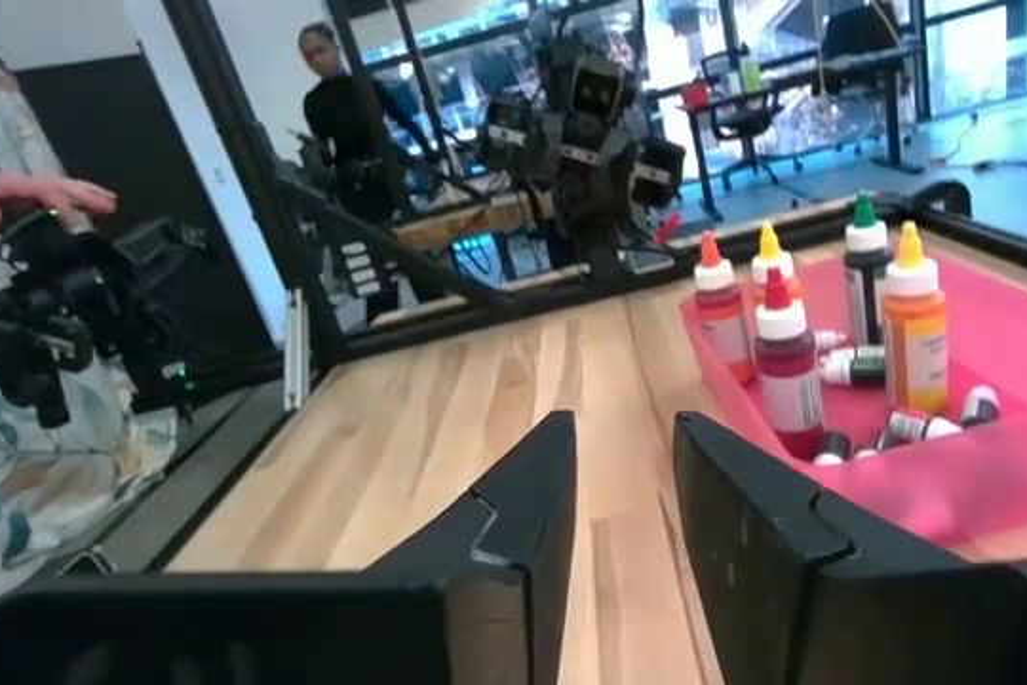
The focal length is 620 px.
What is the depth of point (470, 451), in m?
0.49
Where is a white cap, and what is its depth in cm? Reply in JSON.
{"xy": [780, 324], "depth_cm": 35.1}
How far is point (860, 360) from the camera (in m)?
0.43
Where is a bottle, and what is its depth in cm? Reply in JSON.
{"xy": [915, 303], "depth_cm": 35.8}
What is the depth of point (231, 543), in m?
0.46
